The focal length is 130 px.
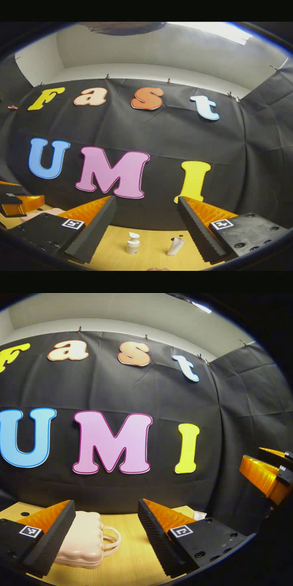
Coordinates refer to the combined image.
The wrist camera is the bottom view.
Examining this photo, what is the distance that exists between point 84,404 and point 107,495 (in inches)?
20.02

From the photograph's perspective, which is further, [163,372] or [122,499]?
[163,372]

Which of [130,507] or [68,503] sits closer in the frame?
[68,503]

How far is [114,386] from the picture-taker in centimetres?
58.8

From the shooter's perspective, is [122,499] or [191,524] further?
[122,499]

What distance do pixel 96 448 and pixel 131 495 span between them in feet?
1.098

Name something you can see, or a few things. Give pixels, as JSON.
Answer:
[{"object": "small pink ribbed hard-shell suitcase", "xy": [85, 541]}]

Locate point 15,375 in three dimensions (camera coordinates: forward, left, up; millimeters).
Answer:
(353, 655, 419)

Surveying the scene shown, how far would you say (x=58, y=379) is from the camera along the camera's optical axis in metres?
0.476

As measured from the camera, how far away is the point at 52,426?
1.498ft

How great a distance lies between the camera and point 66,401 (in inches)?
19.22

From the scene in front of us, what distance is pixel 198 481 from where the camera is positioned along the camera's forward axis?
0.789 metres

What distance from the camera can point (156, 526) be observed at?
0.277 ft

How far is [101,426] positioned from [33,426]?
317 millimetres

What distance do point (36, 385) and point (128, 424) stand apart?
0.514 m

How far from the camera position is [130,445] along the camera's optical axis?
1.937 feet

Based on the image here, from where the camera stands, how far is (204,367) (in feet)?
3.189

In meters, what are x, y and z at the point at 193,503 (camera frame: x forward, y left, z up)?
(0.810, -0.378, -0.506)
